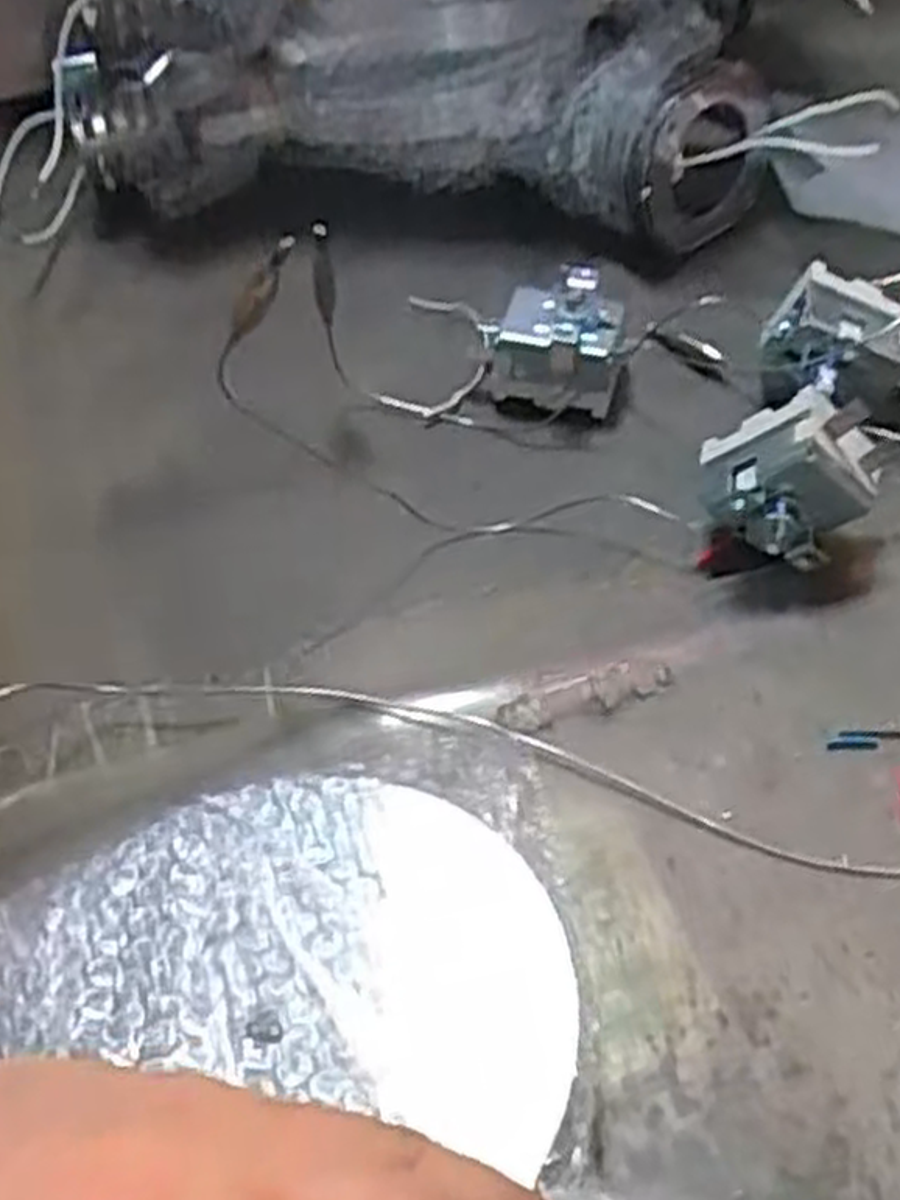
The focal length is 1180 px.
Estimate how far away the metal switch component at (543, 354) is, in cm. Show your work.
Edge pixels: (593, 268), (594, 421)
Physical span ≈ 4.6 cm
Apparent span = sqrt((594 - 593)^2 + (421 - 268)^2) = 153 px
Distance = focal length * physical span / apparent span = 1180 * 4.6 / 153 = 35.5 cm
